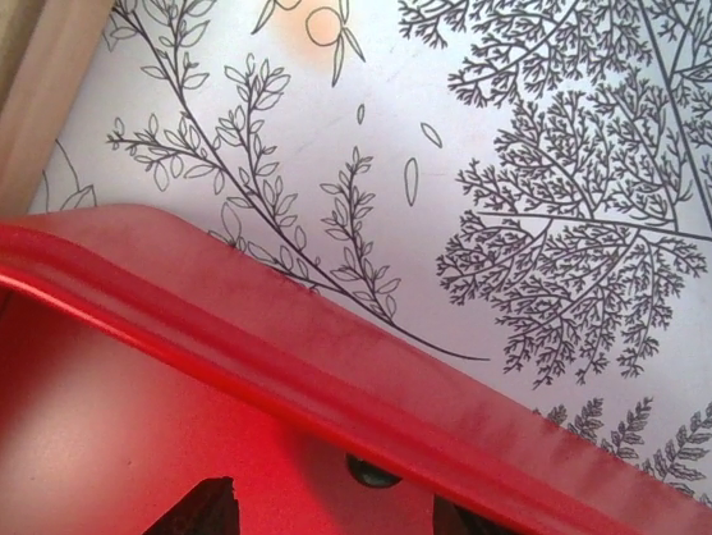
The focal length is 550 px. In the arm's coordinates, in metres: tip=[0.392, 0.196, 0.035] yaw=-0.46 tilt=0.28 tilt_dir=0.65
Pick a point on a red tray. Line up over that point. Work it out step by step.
Red tray: at (58, 364)
Going straight down, the gripper lands at: (334, 445)
Error right in the image ≈ -0.056 m
Error up in the image ≈ 0.021 m
Image right, in the arm's axes = (cos(yaw), sin(yaw)) = (cos(-0.46), sin(-0.46)) = (0.896, -0.444)
Image up, in the arm's axes = (-sin(yaw), cos(yaw)) = (0.444, 0.896)
Move = error right × image right + error up × image up = -0.056 × (0.896, -0.444) + 0.021 × (0.444, 0.896) = (-0.041, 0.044) m
Target = tip + move = (0.392, 0.196) + (-0.041, 0.044) = (0.351, 0.240) m
Distance to move = √((-0.041)² + 0.044²) = 0.060 m
Lined up before moving (within 0.02 m)? 0.060 ≥ 0.02, so no
